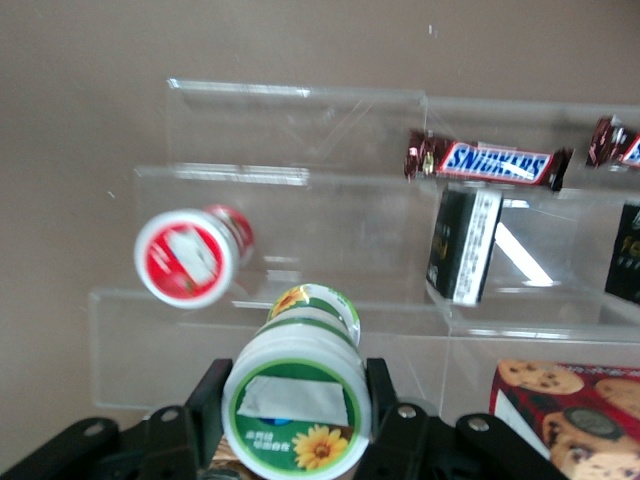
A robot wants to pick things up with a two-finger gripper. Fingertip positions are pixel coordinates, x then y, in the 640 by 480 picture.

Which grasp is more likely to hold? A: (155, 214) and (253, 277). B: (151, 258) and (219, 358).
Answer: A

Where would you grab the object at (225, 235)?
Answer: [[168, 197], [231, 306]]

